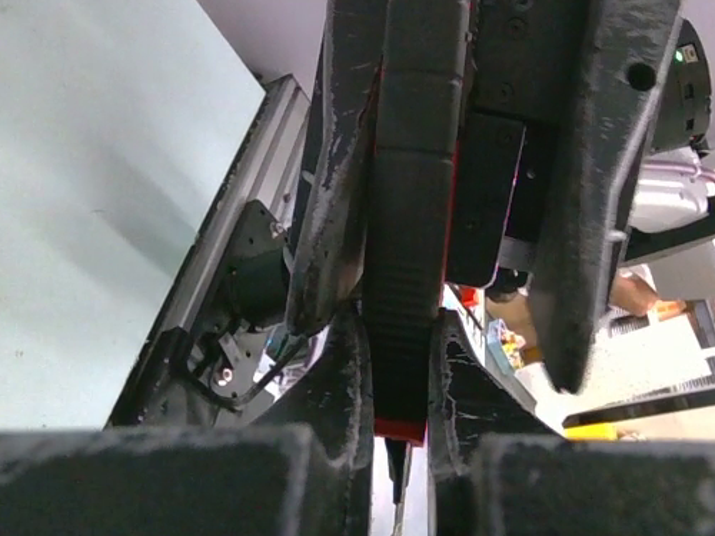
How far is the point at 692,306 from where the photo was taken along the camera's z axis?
4037 millimetres

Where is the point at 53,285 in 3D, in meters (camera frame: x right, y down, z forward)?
(-0.194, 0.010, 0.414)

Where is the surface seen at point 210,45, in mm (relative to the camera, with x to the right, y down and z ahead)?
(-147, -227, 631)

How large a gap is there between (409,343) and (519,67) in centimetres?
8.2

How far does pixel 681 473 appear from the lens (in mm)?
32

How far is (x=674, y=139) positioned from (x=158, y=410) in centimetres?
37.6

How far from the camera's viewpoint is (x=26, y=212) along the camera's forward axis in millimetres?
410

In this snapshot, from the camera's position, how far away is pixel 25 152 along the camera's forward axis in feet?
1.381

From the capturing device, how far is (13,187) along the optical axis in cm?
40.7

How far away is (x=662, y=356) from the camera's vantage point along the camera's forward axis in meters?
3.951

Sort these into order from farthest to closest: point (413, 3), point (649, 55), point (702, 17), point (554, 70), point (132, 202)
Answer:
point (702, 17) > point (132, 202) > point (554, 70) > point (649, 55) > point (413, 3)

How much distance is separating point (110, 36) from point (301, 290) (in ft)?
1.566

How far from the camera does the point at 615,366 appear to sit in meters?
4.086

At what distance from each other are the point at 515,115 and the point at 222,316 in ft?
1.324

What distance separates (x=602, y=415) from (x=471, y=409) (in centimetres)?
478.8

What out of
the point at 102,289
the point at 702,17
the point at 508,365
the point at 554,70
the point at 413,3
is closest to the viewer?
the point at 413,3

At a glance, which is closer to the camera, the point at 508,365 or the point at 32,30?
the point at 32,30

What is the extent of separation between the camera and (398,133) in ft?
0.382

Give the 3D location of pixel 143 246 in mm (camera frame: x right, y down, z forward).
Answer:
(-162, -17, 488)

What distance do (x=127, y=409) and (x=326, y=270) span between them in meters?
0.365

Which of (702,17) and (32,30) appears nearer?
(32,30)

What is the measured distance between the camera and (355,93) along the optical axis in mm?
121
